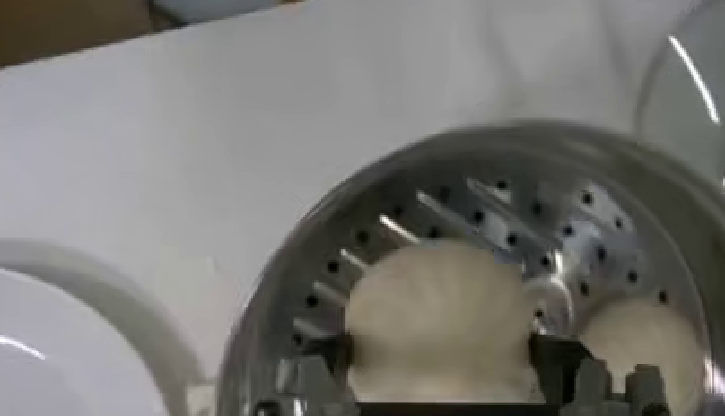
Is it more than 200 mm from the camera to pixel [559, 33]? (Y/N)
Y
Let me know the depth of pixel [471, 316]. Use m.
0.220
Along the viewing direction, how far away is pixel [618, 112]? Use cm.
48.9
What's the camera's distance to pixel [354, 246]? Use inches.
13.4
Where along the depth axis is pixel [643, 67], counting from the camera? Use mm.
492
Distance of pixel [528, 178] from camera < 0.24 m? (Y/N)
N
